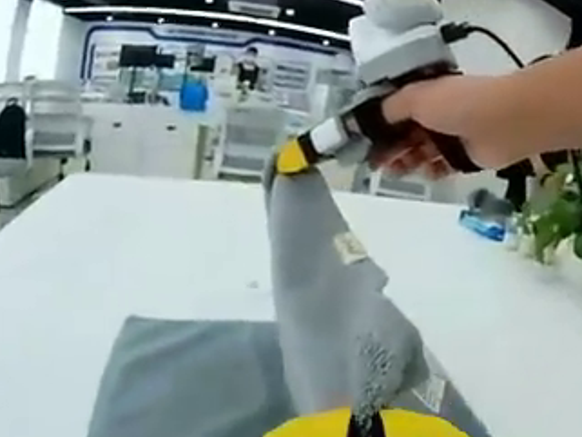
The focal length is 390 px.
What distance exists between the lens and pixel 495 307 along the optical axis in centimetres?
57.5

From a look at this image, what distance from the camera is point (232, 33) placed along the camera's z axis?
6.090m

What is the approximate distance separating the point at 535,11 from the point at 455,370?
4074 millimetres

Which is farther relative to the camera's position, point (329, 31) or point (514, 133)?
point (329, 31)

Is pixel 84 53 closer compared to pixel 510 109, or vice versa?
pixel 510 109

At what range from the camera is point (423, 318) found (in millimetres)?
522

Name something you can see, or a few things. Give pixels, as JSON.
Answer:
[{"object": "grey towel", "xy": [330, 310]}]

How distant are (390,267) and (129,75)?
19.705ft

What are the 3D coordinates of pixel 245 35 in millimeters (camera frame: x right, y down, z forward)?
(-917, -3118, 6095)

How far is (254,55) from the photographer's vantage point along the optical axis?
19.773 ft

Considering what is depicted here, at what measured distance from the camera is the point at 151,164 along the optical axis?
8.638 ft

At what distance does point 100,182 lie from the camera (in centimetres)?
94.0

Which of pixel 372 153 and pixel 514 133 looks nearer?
pixel 514 133

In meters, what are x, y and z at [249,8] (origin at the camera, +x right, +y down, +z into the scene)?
(-0.893, -3.567, 5.899)

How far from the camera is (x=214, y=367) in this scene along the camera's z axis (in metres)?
0.376

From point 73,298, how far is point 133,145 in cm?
236.6

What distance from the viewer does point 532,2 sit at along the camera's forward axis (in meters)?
2.894

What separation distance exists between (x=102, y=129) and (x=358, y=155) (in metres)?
2.690
